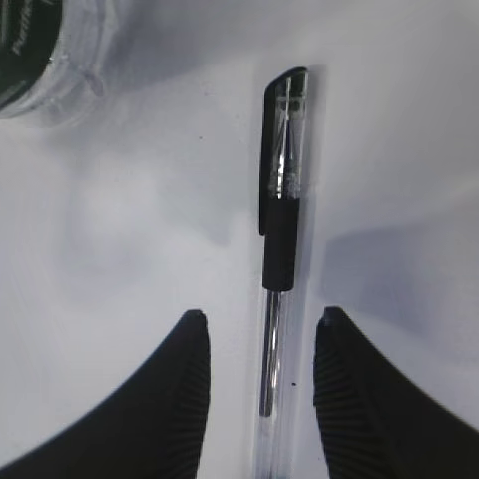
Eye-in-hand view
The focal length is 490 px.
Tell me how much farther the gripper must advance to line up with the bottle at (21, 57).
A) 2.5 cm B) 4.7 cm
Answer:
A
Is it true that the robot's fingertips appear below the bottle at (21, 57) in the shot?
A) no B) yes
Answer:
B
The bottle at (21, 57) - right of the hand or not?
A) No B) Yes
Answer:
A
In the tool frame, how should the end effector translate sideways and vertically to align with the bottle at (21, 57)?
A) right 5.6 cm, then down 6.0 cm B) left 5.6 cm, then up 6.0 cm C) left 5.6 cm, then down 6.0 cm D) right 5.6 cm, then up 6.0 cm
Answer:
B
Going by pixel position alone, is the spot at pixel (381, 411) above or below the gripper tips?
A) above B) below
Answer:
B
